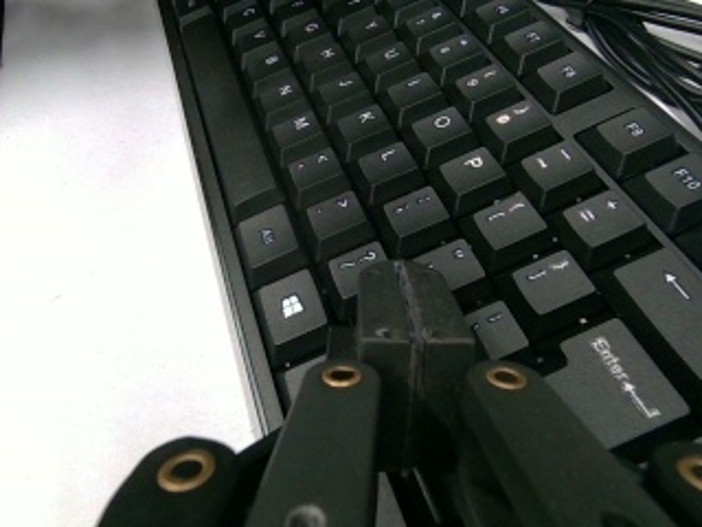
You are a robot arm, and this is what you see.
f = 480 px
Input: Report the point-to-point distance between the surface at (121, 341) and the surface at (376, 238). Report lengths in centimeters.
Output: 8.4
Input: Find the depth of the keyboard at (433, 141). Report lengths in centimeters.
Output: 13.6
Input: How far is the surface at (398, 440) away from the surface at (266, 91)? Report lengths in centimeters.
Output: 13.2
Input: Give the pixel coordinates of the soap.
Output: not in the image
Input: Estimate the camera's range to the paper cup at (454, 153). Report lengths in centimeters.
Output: not in view
